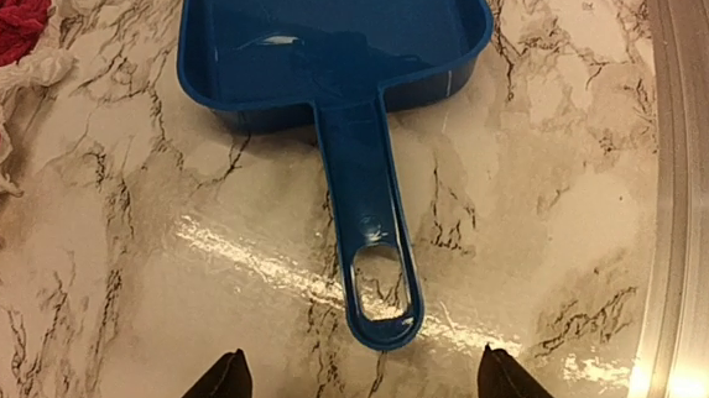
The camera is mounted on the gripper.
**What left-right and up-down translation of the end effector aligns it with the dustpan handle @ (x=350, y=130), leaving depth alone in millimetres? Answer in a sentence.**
That's 4 millimetres left and 41 millimetres up.

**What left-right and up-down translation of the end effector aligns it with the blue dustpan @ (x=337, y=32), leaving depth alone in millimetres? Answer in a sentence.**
That's 11 millimetres left and 65 millimetres up.

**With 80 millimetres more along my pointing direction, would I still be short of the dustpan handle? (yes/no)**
no

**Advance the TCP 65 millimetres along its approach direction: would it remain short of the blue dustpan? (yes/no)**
yes

